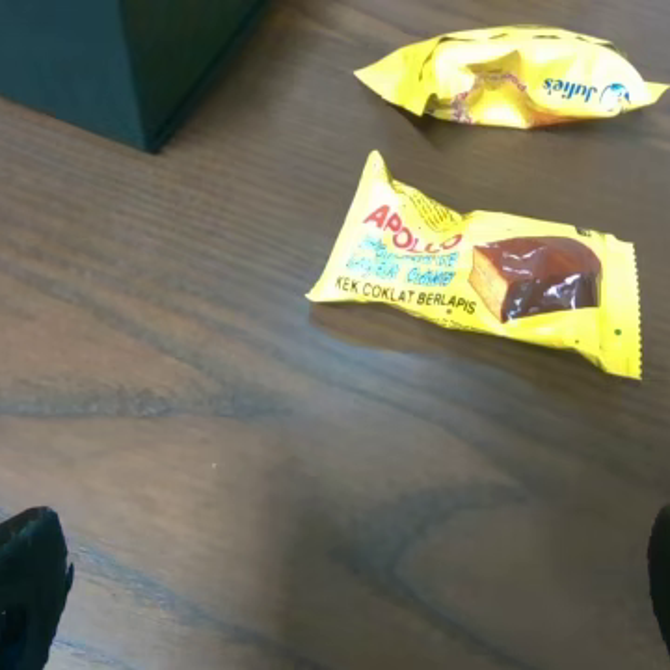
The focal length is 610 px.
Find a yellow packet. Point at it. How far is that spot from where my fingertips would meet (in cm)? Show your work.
Where the fingertips would meet: at (346, 554), depth: about 9.5 cm
Yellow packet: at (516, 278), depth: about 19.5 cm
Ahead = object depth - fingertip depth = 19.5 - 9.5 = 10.0 cm
Right of the fingertips: about 5.4 cm
Down from the fingertips: about -5.2 cm
Total distance = sqrt(ahead^2 + right^2 + down^2) = sqrt(10.0^2 + 5.4^2 + (-5.2)^2) = 12.5 cm
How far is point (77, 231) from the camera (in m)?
0.209
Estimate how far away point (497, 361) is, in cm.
20.8
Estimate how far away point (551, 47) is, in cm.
23.5
